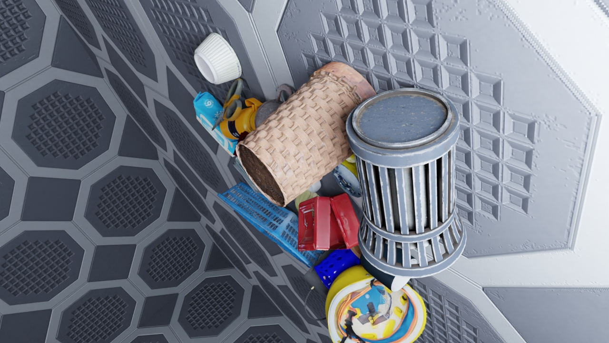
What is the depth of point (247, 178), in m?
1.294
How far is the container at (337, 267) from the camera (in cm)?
115.5
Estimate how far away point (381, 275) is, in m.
0.914
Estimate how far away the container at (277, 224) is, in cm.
137.7
